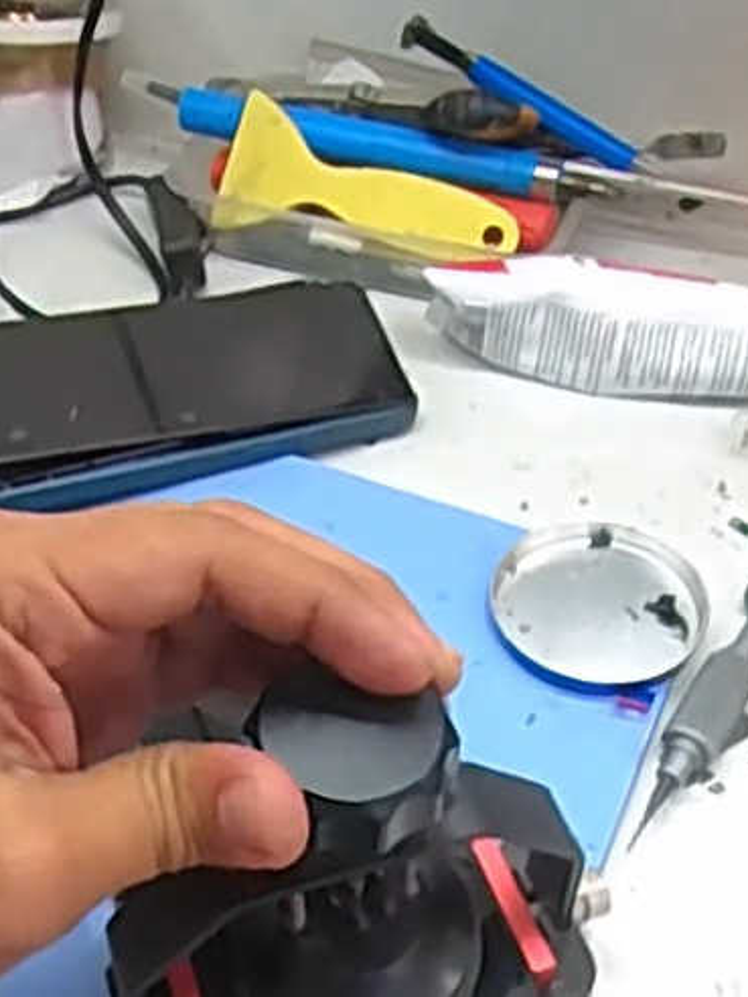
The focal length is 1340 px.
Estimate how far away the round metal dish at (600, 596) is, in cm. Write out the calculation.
Edge pixels: (490, 606), (710, 606)
Actual size ≈ 6.8 cm
Apparent size = 710 - 490 = 220 px
Depth = focal length * actual size / apparent size = 1340 * 6.8 / 220 = 41.4 cm
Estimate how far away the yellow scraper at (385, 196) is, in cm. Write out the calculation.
Edge pixels: (220, 182), (521, 230)
Actual size ≈ 12.4 cm
Apparent size = sqrt((521 - 220)^2 + (230 - 182)^2) = 305 px
Depth = focal length * actual size / apparent size = 1340 * 12.4 / 305 = 54.5 cm
